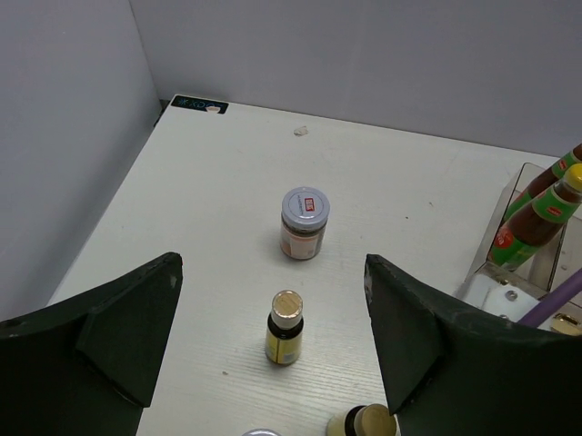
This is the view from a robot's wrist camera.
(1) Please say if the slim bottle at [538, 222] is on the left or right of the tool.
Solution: right
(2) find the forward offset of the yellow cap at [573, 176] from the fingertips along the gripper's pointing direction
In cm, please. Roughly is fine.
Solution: 20cm
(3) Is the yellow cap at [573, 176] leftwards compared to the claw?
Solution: no
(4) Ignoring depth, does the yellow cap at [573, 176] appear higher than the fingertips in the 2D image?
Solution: yes
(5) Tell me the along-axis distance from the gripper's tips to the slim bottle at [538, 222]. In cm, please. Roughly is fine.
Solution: 19cm
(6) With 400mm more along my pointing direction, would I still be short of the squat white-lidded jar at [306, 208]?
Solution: no
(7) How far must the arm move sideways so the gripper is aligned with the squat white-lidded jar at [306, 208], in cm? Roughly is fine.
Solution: 3cm to the right
